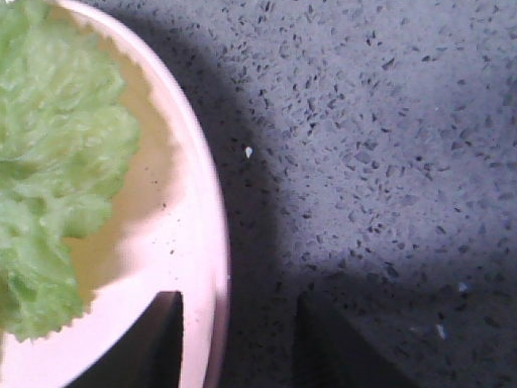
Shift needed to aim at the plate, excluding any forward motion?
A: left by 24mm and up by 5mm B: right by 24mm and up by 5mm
A
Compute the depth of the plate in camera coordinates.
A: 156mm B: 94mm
A
